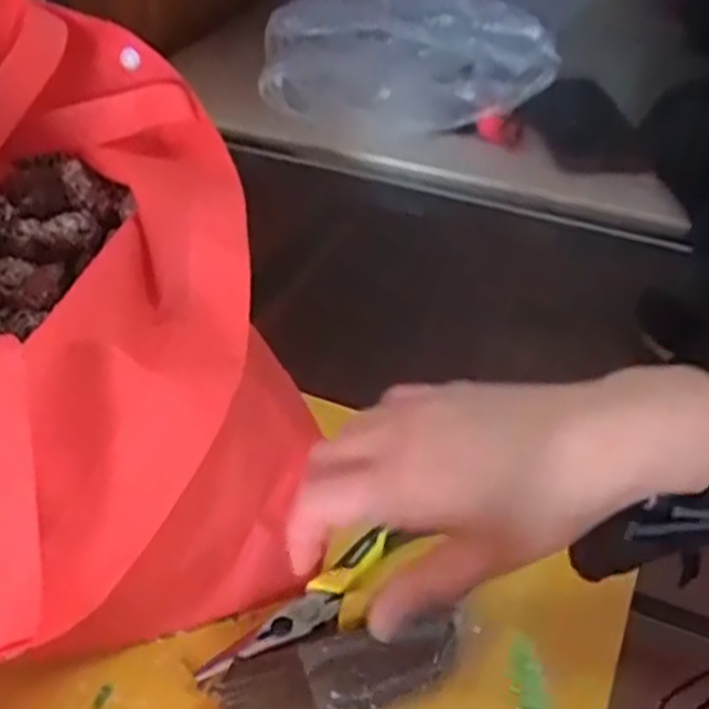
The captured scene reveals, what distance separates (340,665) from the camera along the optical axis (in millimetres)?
367

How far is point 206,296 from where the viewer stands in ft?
1.28

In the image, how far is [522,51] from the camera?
2.245ft

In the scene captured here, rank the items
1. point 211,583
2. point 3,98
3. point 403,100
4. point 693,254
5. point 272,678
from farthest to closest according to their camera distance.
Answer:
point 403,100, point 693,254, point 3,98, point 211,583, point 272,678

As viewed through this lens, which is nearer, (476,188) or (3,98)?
(3,98)

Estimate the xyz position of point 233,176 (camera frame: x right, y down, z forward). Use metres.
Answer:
(-0.064, -0.094, 0.454)

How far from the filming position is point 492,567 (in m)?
0.31

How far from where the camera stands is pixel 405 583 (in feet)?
1.02

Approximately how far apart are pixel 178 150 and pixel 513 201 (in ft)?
0.90

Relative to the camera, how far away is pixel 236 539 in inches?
15.74

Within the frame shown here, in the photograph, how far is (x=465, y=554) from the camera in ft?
1.00

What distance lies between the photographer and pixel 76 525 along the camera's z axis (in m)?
0.31

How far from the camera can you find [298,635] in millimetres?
390

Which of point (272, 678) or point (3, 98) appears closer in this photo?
point (272, 678)

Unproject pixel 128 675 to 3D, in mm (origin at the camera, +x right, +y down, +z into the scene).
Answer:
(-103, 146, 385)

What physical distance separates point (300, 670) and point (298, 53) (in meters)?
0.52

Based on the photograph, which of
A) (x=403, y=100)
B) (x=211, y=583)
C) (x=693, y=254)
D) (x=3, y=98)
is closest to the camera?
(x=211, y=583)

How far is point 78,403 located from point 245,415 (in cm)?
9.6

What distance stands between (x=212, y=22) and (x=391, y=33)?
24.4cm

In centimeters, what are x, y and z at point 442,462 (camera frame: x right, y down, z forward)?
(3.1, 3.9, 30.3)

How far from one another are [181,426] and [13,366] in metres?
0.07

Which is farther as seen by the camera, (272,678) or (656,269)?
(656,269)
